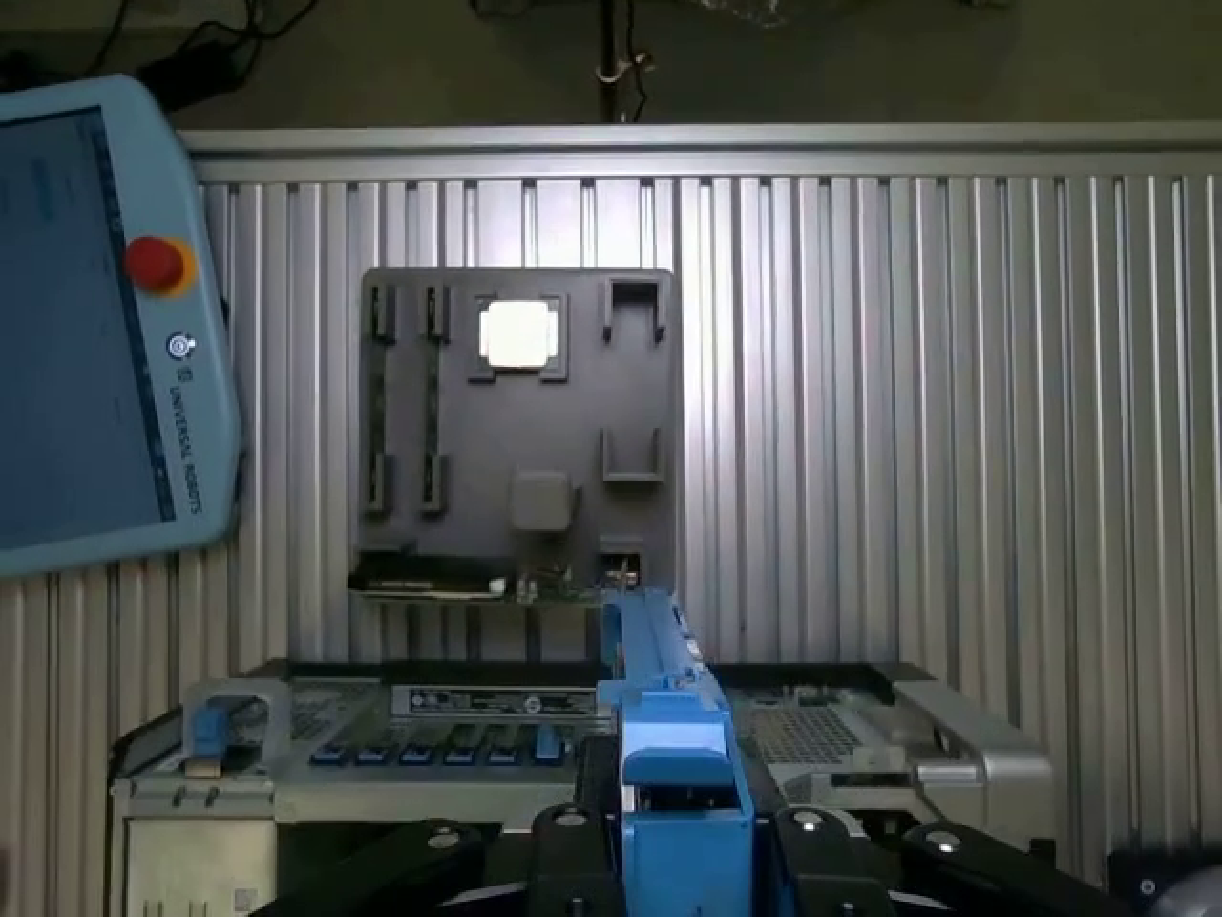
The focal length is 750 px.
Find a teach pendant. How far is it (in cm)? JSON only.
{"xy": [96, 325], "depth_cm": 46.1}
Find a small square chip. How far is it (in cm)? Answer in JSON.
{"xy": [520, 335], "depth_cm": 47.5}
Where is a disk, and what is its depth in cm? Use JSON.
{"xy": [669, 747], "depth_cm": 10.6}
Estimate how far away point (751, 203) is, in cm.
50.0
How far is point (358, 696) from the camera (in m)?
0.45
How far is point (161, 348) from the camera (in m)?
0.46
